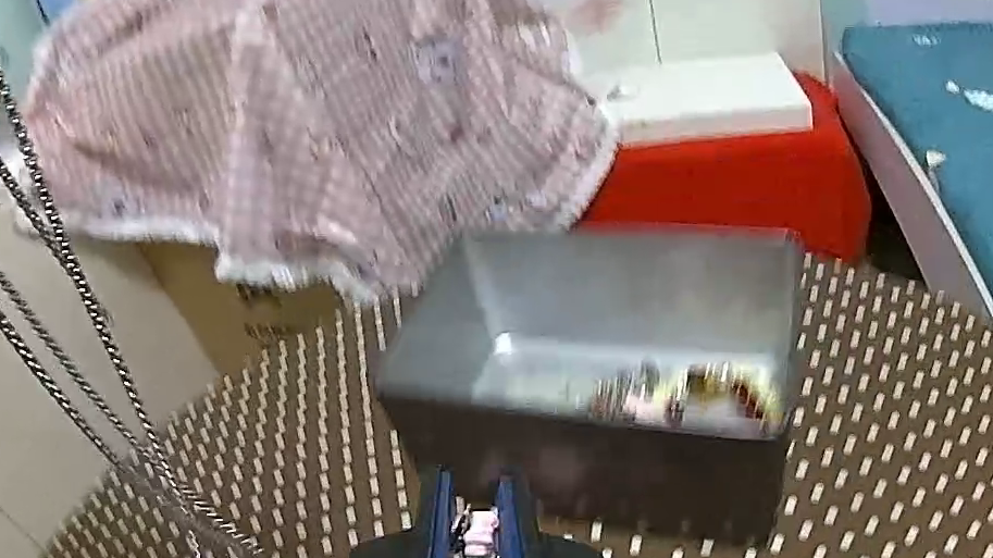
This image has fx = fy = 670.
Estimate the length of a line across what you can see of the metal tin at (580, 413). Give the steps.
Physical size ≈ 11.2 cm
Edges: (571, 517), (598, 232)
Size in the image = √((598 - 571)² + (517 - 232)²) = 286 px
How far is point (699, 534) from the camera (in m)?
0.22
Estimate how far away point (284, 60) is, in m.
0.73
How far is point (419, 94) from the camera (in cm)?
102.2
